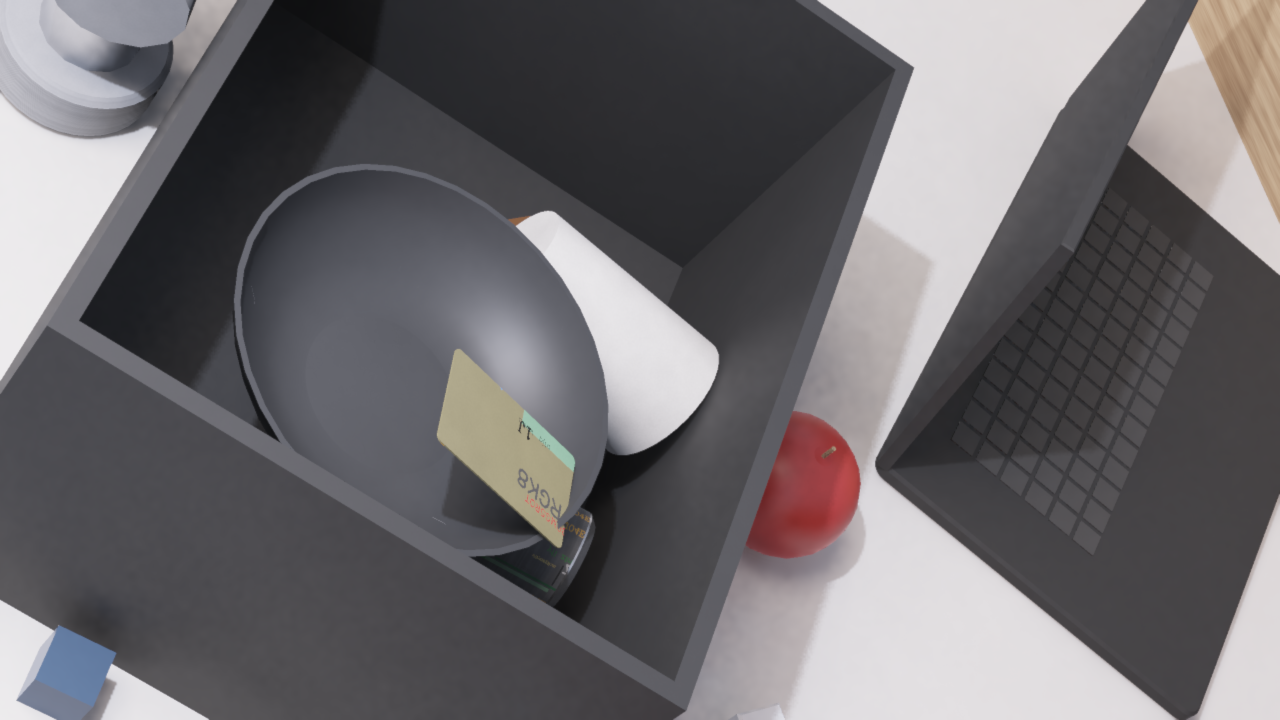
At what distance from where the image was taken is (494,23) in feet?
4.335

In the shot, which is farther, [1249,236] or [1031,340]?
[1249,236]

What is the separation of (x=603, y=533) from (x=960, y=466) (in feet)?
0.937

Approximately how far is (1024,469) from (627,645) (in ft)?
1.429

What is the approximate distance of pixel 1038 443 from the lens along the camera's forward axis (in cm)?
148.6

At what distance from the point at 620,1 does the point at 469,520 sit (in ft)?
1.026

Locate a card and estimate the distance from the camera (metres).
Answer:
[506, 447], 1.093 metres

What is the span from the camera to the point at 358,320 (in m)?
1.144

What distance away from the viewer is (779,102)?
51.18 inches

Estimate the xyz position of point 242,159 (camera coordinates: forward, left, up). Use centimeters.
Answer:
(130.4, 20.8, 10.5)

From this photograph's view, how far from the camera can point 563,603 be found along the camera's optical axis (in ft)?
4.078

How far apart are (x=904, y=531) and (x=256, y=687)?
0.445m

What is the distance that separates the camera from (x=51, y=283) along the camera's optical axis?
1219 mm

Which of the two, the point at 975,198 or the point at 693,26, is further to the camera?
the point at 975,198

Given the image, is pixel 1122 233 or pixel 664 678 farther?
pixel 1122 233

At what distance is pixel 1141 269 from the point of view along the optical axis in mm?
1602

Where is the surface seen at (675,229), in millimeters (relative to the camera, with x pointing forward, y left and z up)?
(1399, -20, 73)

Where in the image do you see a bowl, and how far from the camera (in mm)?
(388, 331), 1151 mm

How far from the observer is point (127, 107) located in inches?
49.23
